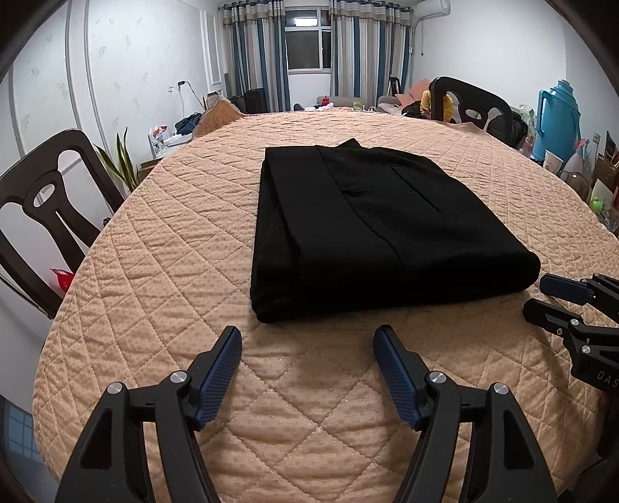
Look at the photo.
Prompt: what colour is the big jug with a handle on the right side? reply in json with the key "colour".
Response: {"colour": "blue"}

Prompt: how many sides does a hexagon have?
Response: a hexagon has six sides.

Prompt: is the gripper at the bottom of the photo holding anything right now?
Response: no, its jaws are open and there's nothing between them.

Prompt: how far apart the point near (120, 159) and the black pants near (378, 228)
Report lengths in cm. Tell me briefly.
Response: Straight line: 173.2 centimetres.

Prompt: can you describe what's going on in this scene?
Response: a folded piece of dark clothing lies on a big table with a quilted cover, with gripper jaws in front of it. there are dark chairs around the table and some clutter off to the right. striped curtains hang by a window at the back of the room.

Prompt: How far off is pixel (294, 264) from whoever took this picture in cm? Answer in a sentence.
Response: The camera is 12.0 centimetres from pixel (294, 264).

